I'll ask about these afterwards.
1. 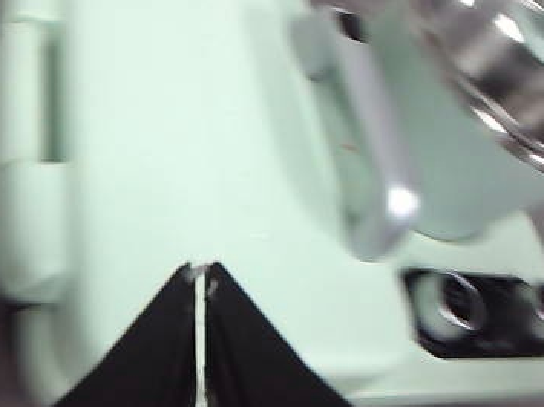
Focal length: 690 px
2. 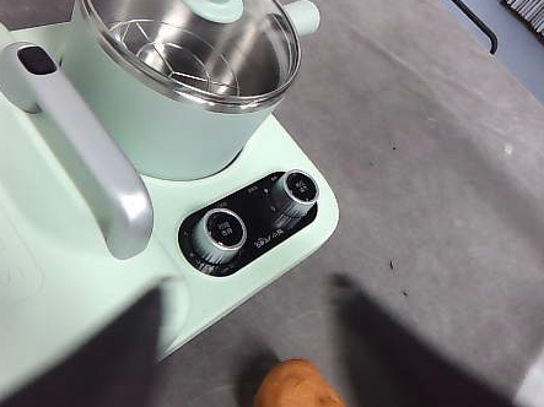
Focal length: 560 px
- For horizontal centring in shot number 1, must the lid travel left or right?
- Left
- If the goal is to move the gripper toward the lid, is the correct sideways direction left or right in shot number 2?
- Left
